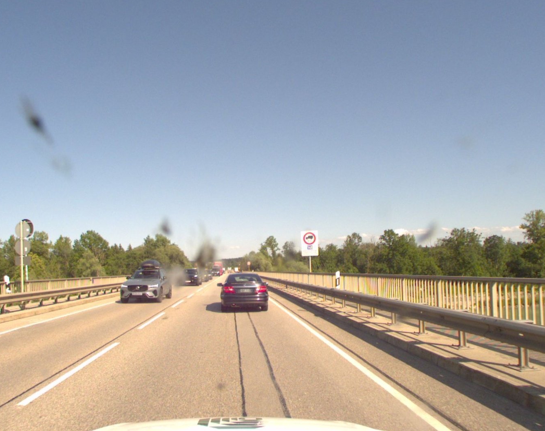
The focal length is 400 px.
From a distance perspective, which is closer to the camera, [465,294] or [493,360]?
[493,360]

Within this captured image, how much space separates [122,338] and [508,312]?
764 cm

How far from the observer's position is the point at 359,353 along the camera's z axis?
7.05 m

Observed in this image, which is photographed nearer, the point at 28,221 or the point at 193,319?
the point at 193,319

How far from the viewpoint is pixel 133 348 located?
7.27 meters

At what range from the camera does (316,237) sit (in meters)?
24.9

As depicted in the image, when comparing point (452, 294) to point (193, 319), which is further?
point (193, 319)

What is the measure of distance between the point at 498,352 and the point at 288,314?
7.64 metres

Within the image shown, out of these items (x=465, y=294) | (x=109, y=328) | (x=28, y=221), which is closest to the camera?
(x=465, y=294)

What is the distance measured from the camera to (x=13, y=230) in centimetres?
1321

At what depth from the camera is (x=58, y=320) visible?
37.6 feet

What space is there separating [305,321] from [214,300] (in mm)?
9469

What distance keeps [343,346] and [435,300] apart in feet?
10.7

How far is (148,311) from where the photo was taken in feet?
47.2

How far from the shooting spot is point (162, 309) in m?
15.1

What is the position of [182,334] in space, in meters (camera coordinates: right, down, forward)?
(-2.18, 2.79, 8.95)

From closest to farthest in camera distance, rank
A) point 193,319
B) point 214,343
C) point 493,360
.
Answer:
point 493,360 → point 214,343 → point 193,319

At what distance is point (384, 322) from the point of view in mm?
9624

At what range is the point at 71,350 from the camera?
7.06 m

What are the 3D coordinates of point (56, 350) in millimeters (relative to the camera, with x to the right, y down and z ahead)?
(-4318, 2604, 7122)

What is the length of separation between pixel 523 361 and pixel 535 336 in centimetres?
84

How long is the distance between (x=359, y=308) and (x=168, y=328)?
5.55 m

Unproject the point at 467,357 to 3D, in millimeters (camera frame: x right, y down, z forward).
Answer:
(2803, 2068, 5963)
